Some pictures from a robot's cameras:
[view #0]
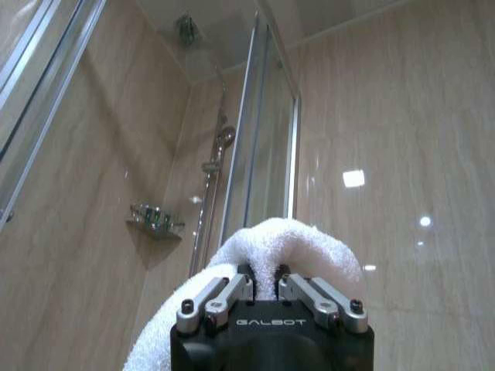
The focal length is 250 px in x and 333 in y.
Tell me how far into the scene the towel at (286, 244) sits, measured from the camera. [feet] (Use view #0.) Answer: Around 0.7 feet
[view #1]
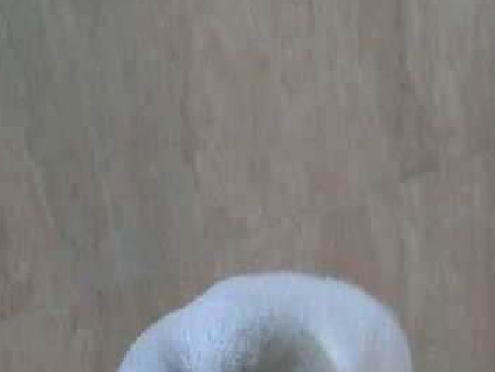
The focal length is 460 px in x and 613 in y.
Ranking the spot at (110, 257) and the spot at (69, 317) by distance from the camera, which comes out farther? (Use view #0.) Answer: The spot at (110, 257)
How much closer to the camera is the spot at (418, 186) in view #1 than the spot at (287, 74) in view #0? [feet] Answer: 2.5 feet
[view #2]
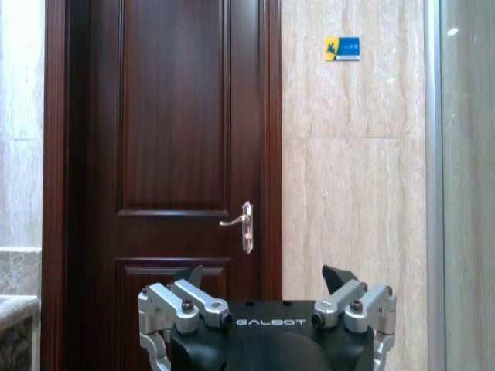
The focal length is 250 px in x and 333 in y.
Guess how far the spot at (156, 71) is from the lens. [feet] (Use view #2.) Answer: Around 3.3 feet
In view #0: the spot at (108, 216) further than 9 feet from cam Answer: No
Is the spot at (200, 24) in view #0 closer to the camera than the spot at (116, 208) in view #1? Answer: No
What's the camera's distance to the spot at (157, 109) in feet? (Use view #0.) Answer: Around 5.1 feet
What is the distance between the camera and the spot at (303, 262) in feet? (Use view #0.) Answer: Around 0.7 feet
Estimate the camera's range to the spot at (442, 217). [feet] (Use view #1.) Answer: Around 1.6 feet
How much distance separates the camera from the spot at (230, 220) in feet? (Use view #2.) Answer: Around 3.2 feet
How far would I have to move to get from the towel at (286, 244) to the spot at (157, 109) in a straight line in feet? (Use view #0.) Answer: Around 5.0 feet
